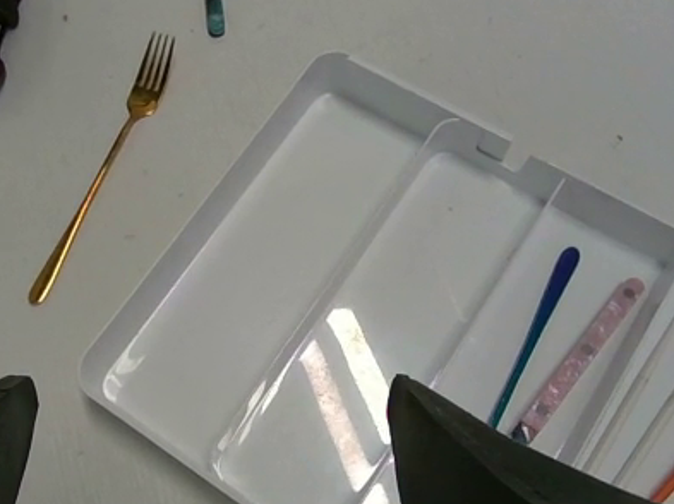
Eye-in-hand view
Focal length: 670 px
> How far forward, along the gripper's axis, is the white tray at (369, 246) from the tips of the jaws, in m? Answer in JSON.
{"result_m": 0.226}
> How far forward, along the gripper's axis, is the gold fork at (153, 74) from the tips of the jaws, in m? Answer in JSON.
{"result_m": 0.365}
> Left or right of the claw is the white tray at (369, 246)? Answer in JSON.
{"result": "right"}
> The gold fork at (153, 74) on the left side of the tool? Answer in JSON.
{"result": true}
